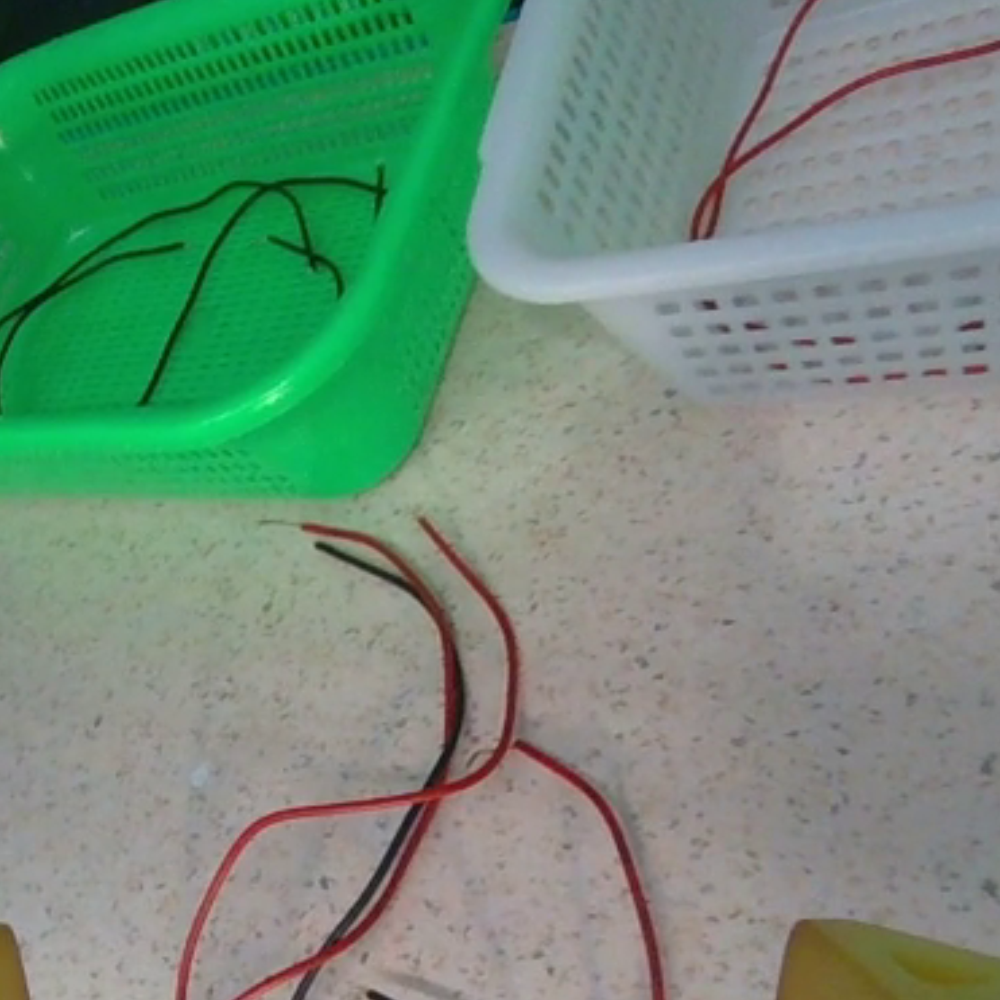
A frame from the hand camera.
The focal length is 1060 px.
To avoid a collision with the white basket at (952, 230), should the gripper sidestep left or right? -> left
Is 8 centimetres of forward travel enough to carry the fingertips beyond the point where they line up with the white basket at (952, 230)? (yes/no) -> no
